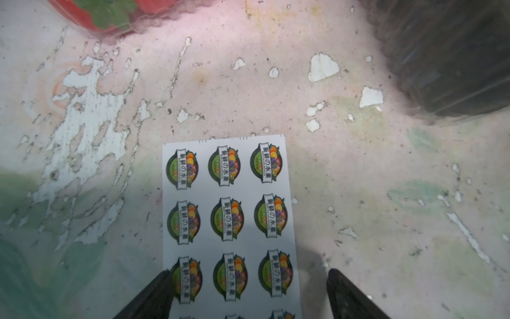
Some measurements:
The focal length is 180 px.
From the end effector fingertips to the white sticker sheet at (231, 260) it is 1.1 centimetres.
